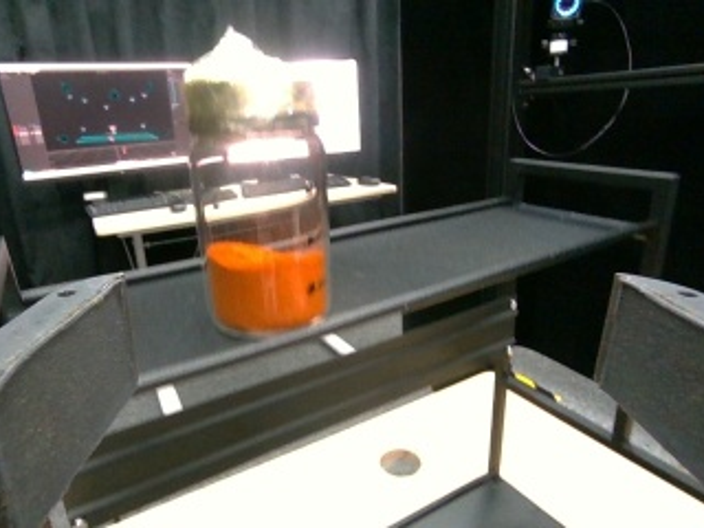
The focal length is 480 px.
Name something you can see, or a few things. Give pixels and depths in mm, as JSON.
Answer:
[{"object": "jar", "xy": [258, 207], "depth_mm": 182}]

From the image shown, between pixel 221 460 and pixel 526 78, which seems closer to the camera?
pixel 221 460

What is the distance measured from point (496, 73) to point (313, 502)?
128.0 cm

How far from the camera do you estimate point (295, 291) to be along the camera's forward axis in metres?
0.19

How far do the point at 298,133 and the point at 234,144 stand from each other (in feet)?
0.08

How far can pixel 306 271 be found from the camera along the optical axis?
196mm

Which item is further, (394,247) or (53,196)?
(53,196)

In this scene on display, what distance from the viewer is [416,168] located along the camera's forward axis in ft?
4.16

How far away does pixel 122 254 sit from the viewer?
1863 mm

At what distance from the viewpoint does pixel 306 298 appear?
0.20 metres

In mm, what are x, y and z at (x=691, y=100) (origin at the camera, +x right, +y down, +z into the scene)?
(741, -359, 1100)

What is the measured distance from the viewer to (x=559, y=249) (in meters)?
0.28

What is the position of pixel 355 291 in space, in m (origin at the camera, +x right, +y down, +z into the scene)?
(0.001, 0.014, 0.239)

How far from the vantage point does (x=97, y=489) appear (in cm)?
26.7

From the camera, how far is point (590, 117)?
4.259 ft

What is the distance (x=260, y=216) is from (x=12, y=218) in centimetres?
201.1

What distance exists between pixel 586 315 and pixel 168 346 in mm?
1416

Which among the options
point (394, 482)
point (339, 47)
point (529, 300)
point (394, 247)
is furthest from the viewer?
point (339, 47)
